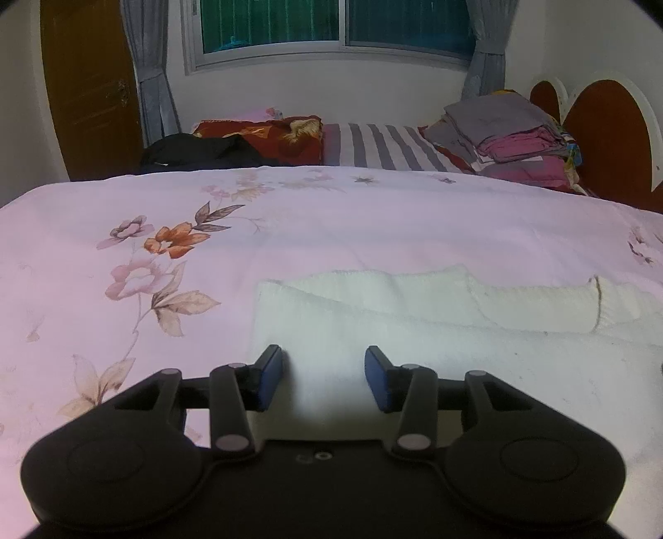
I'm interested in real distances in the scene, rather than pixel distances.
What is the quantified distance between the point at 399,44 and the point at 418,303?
173.3cm

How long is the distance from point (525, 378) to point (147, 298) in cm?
25.2

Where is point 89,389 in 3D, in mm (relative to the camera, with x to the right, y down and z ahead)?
(-146, 68, 141)

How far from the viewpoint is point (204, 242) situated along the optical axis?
0.237 m

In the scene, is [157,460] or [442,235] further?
[442,235]

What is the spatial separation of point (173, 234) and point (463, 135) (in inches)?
52.29

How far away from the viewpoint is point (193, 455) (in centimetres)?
5.2

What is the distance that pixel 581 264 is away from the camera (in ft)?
0.731

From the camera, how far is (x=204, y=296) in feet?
0.645

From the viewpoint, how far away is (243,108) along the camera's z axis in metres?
1.491

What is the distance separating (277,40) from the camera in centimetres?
127.8

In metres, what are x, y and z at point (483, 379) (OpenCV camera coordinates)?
(0.054, 0.033, 0.091)

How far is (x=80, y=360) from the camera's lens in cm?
15.3

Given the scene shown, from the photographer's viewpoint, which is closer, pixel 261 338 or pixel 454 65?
pixel 261 338

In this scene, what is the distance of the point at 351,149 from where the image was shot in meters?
1.199

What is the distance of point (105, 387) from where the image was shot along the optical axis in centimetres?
14.5

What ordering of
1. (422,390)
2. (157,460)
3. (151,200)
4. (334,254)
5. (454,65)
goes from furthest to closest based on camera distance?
1. (454,65)
2. (151,200)
3. (334,254)
4. (422,390)
5. (157,460)

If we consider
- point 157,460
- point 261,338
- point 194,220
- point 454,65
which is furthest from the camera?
point 454,65

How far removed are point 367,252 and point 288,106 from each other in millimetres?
1591

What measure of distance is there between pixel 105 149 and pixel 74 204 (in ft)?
5.962

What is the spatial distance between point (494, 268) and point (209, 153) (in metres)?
0.906

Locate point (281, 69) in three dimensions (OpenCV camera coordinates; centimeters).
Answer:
(-23.3, -114.1, 136.2)

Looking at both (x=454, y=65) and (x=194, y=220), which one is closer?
(x=194, y=220)
